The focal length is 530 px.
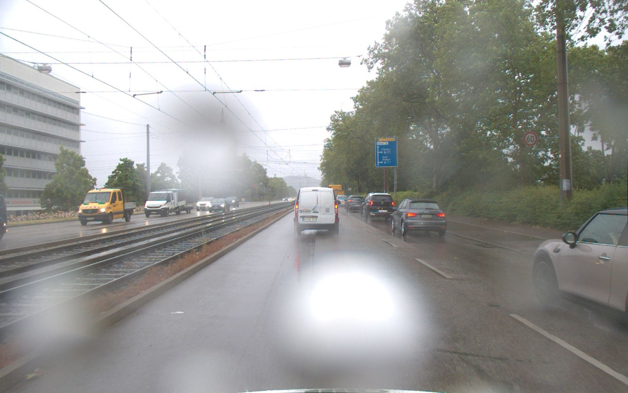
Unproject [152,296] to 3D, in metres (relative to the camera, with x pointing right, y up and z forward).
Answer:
(-2.42, -1.43, 7.69)

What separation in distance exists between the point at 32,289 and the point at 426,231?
13562 mm

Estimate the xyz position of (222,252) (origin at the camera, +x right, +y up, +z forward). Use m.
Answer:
(-2.48, -1.43, 13.59)

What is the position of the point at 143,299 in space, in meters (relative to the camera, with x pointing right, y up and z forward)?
(-2.49, -1.43, 7.50)

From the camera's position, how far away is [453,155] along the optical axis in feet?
124

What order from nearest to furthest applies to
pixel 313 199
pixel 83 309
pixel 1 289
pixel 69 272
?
1. pixel 83 309
2. pixel 1 289
3. pixel 69 272
4. pixel 313 199

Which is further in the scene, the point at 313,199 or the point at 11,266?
the point at 313,199

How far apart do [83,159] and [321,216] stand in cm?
4635

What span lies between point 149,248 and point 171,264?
6.52 meters

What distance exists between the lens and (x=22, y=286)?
10464 mm

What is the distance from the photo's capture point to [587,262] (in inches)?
264

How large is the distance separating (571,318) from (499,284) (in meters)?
2.52

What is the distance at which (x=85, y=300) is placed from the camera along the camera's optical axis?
348 inches

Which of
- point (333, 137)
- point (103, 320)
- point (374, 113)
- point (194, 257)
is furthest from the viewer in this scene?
point (333, 137)

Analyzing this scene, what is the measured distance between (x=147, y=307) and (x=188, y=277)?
236cm

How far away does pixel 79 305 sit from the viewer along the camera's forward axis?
856 centimetres

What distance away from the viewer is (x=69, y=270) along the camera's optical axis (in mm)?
12602

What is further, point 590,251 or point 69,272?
point 69,272

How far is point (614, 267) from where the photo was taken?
20.1 ft

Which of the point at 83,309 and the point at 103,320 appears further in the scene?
the point at 83,309

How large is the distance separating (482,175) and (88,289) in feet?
98.6

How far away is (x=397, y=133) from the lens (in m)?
63.1

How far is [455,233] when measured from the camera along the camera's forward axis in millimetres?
19759
